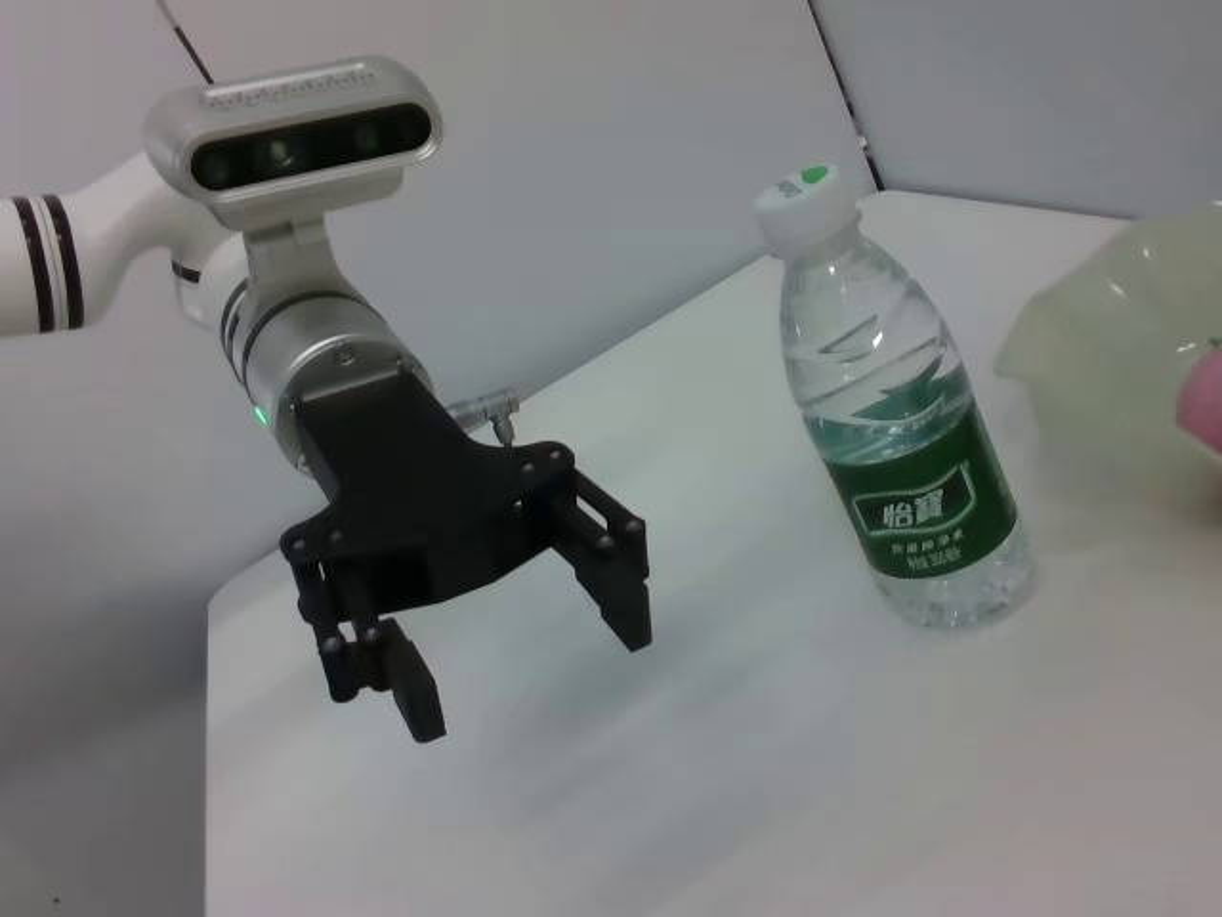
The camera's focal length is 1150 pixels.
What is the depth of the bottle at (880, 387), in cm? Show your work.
Physical span: about 18.0 cm
Endpoints: (793, 174), (977, 621)
Span in pixels = sqrt((977 - 793)^2 + (621 - 174)^2) = 483 px
Distance = focal length * physical span / span in pixels = 1150 * 18.0 / 483 = 42.9 cm
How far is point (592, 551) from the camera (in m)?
0.332
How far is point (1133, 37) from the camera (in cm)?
58.7
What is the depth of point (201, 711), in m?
0.852
